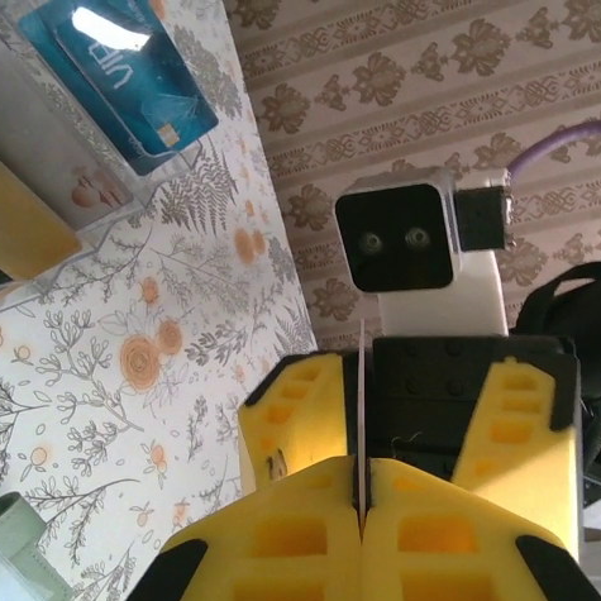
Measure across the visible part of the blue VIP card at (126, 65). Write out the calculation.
Actual span: about 5.4 cm
Edges: (80, 102), (166, 34)
Span in pixels = sqrt((166 - 80)^2 + (102 - 34)^2) = 110 px
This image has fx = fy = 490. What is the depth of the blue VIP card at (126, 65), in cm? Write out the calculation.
Depth = focal length * actual span / span in pixels = 490 * 5.4 / 110 = 24.1 cm
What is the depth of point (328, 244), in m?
0.720
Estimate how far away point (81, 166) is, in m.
0.230
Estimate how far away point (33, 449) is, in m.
0.253
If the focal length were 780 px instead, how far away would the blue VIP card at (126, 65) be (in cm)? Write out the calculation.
Depth = focal length * actual span / span in pixels = 780 * 5.4 / 110 = 38.3 cm
